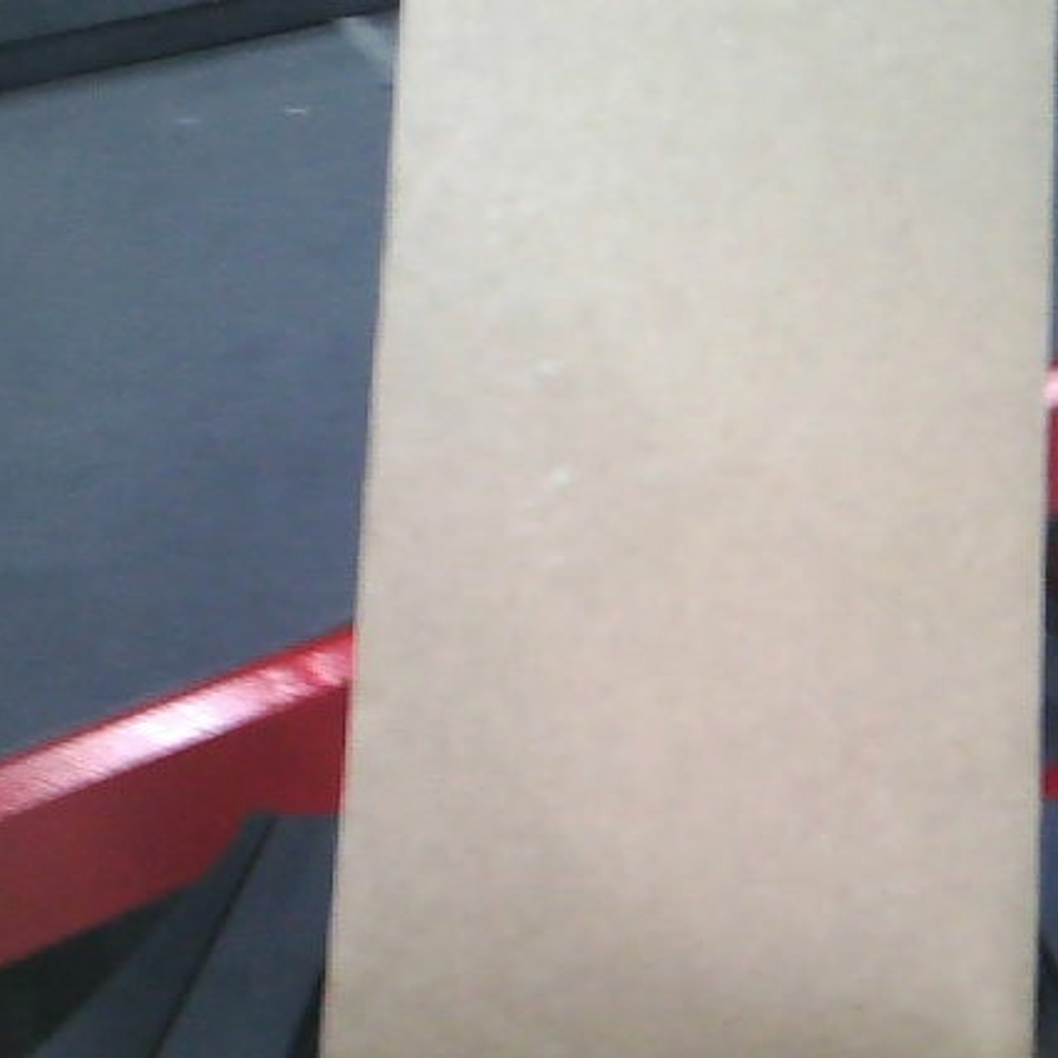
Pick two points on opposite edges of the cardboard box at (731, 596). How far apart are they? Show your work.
Physical size ≈ 4.7 cm
Opposite edges: (361, 588), (1041, 603)
Size in pixels = √((1041 - 361)² + (603 - 588)²) = 680 px
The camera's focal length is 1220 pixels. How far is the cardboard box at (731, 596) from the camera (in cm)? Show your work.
Distance from the camera = focal length × physical size / size in pixels = 1220 × 4.7 / 680 = 8.4 cm
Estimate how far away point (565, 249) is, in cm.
8.6
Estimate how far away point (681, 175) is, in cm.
8.7
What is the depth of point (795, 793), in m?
0.082
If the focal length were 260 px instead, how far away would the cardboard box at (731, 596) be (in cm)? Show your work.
Distance from the camera = focal length × physical size / size in pixels = 260 × 4.7 / 680 = 1.8 cm
